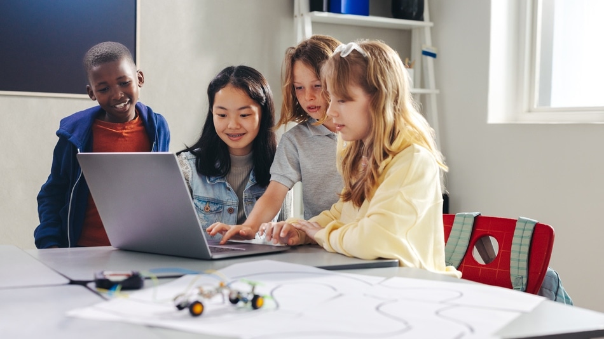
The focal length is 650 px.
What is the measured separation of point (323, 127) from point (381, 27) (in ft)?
5.52

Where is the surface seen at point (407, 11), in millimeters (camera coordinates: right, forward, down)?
(522, 3203, -783)

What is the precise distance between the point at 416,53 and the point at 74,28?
1673 mm

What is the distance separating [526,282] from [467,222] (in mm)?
204

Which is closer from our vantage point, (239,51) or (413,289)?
(413,289)

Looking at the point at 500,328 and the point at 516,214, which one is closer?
the point at 500,328

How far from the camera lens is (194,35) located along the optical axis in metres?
2.94

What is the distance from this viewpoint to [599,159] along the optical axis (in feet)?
8.02

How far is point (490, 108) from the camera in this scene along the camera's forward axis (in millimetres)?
2924

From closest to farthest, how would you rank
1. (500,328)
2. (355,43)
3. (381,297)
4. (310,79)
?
(500,328), (381,297), (355,43), (310,79)

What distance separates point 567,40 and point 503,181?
0.66m

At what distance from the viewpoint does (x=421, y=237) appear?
1241 millimetres

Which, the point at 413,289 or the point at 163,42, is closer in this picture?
the point at 413,289

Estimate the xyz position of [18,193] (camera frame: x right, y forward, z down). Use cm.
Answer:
(-115, 263, 10)

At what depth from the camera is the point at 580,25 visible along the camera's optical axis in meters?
2.71

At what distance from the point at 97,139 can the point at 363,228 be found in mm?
902

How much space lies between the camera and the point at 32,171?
2.65m

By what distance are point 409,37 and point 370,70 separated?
7.06 ft

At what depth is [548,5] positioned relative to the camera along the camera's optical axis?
9.30ft

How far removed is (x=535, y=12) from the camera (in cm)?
288

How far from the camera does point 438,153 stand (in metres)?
1.37

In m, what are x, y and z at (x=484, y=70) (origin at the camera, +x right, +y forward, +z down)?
(0.83, 2.94, -0.45)

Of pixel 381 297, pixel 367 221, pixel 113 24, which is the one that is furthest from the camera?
pixel 113 24
